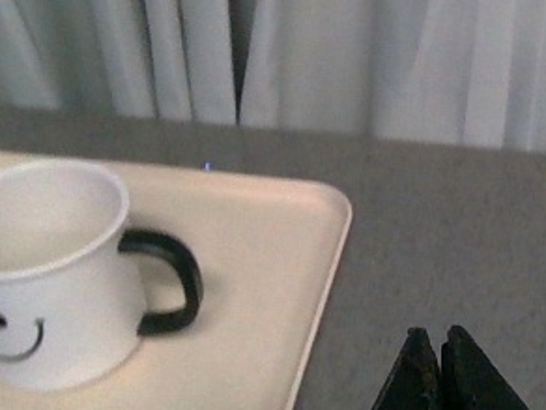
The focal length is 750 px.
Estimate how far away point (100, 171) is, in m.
0.374
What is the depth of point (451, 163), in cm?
54.7
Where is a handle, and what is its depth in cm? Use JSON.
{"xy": [156, 244], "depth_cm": 35.2}
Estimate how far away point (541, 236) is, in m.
0.476
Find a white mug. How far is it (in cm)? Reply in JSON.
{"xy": [30, 240], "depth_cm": 38.9}
